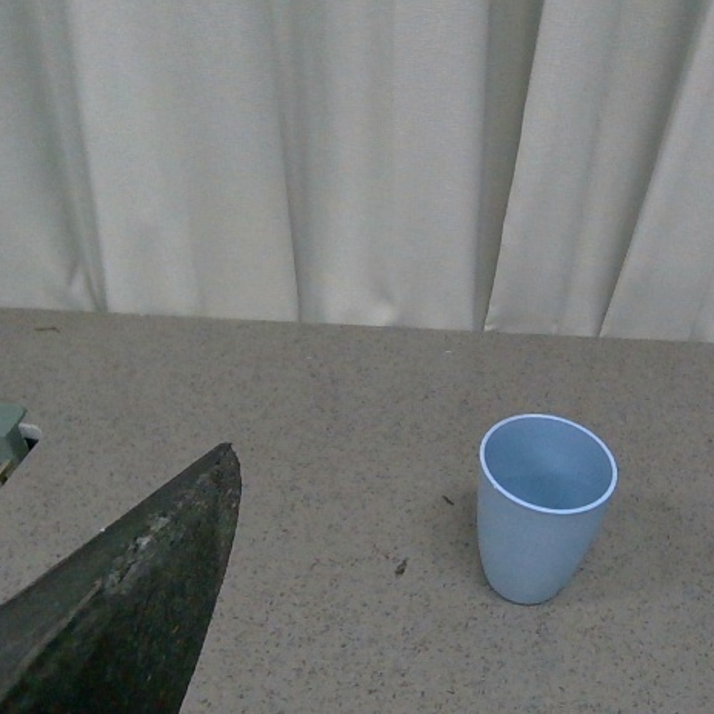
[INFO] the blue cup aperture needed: 7.1 cm.
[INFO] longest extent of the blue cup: 11.3 cm.
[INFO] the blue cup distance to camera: 40.0 cm.
